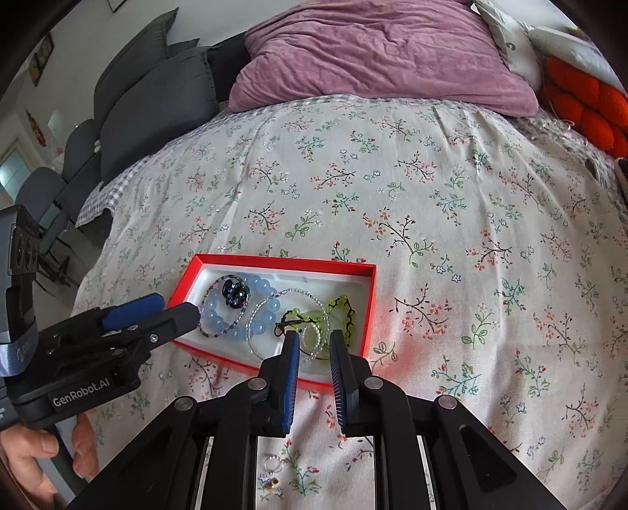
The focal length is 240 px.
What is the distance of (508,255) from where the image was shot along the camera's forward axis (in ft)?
0.644

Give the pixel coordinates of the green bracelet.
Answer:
(339, 305)

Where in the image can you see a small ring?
[271,462]

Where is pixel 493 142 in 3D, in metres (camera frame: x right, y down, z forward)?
(0.270, -0.202, 0.249)

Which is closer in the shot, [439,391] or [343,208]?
[439,391]

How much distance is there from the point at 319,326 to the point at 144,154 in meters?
0.935

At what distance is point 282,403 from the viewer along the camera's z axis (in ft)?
0.233

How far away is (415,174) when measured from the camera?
10.87 inches

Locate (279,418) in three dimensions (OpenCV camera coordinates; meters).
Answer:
(-0.011, 0.044, 0.065)

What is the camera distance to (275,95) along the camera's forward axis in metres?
0.472

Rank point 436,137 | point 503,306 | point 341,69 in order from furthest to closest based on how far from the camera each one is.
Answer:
point 341,69
point 436,137
point 503,306

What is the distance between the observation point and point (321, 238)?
26.4 cm

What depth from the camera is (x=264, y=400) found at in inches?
2.87

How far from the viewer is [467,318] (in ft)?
0.590

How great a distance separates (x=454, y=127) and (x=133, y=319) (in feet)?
1.562

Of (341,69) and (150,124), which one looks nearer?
(341,69)

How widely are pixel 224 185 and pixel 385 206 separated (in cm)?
26.5

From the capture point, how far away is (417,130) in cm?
29.3

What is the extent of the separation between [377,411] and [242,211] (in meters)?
0.303
